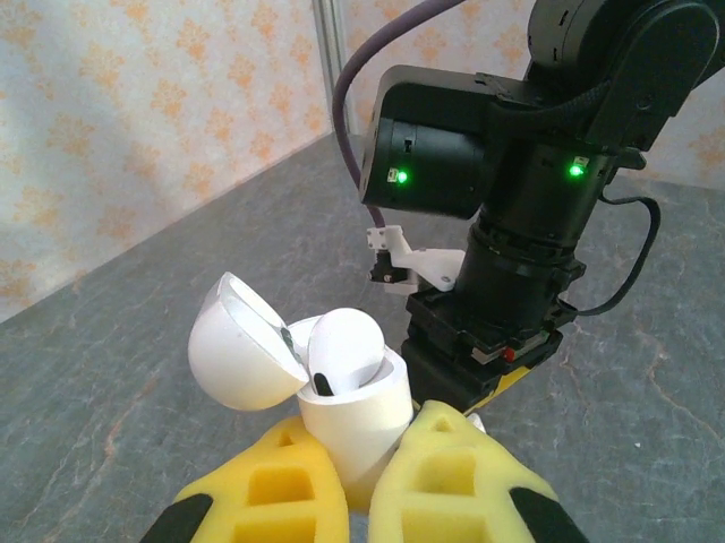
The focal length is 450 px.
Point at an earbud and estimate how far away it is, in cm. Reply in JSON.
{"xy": [346, 350], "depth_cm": 8.2}
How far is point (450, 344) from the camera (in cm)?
25.2
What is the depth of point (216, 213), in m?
0.677
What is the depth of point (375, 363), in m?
0.084
